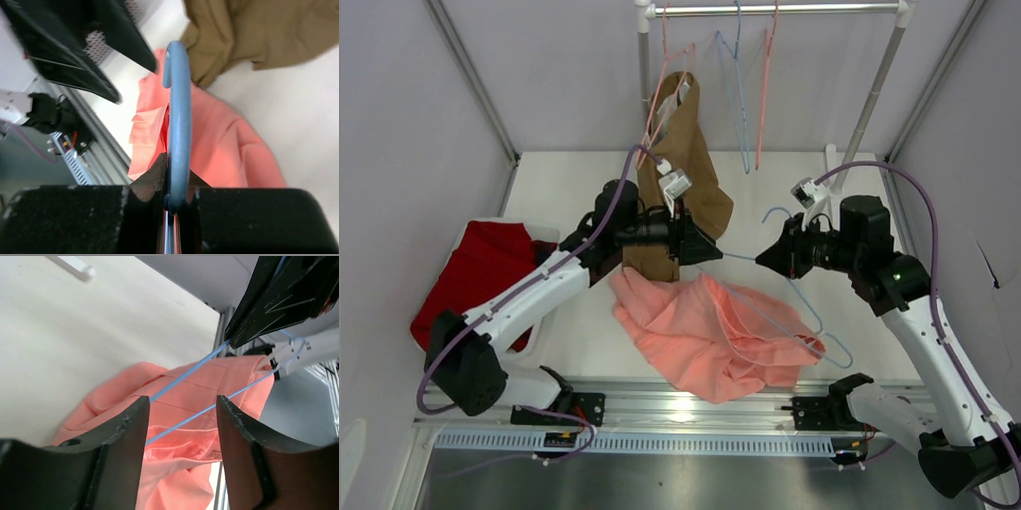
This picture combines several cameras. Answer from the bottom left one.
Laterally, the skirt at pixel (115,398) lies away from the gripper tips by 0.12 m left.
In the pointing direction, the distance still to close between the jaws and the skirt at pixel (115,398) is 0.14 m.
